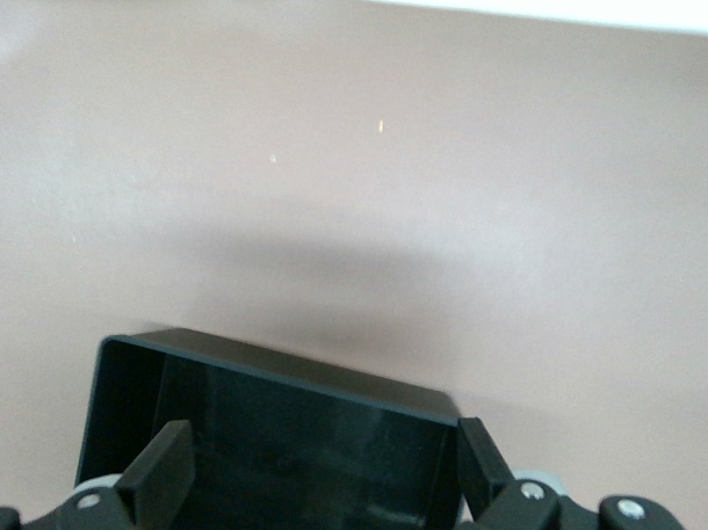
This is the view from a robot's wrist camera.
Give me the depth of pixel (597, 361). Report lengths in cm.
42.1 centimeters.
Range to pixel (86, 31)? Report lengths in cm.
48.7 centimeters.
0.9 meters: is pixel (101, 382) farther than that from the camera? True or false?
False.
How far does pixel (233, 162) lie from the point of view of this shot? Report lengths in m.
0.466 meters.
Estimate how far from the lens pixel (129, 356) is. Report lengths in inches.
16.5 inches.
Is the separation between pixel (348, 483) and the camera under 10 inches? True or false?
False.
